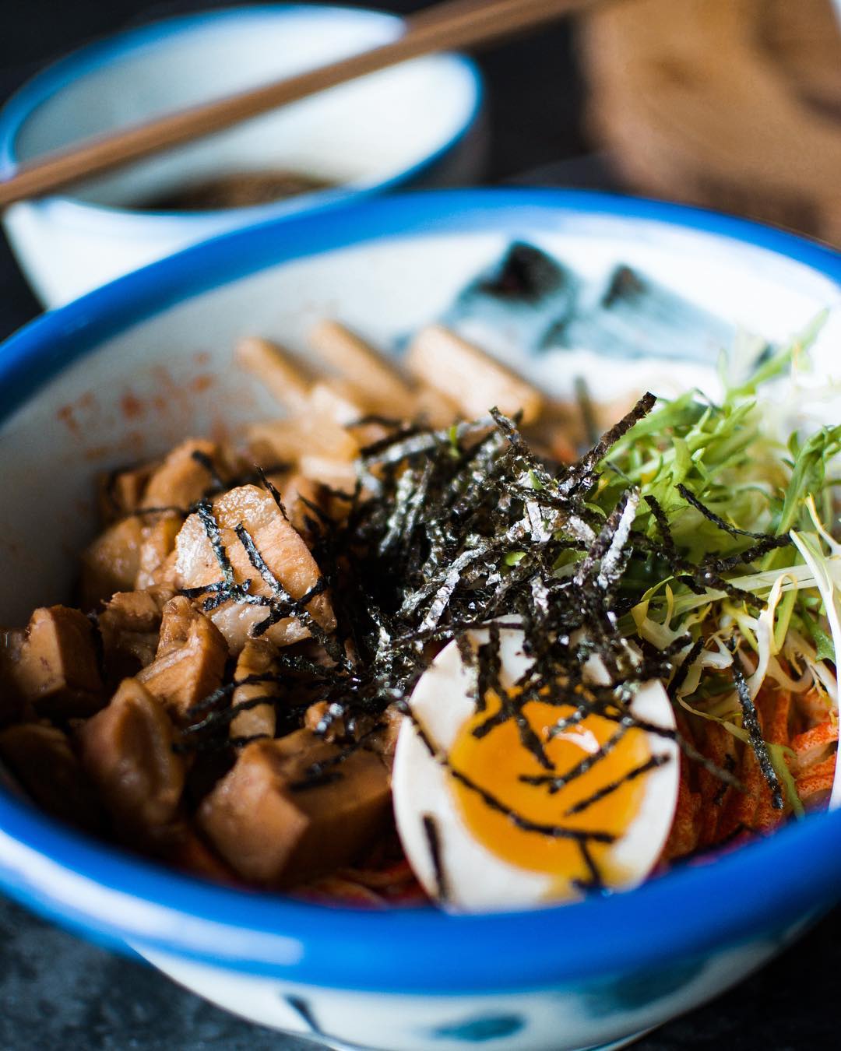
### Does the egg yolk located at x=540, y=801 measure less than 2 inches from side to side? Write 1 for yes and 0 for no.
1

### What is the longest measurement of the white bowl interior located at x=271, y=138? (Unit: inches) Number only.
4.8

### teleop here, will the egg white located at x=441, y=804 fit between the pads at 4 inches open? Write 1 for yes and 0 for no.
1

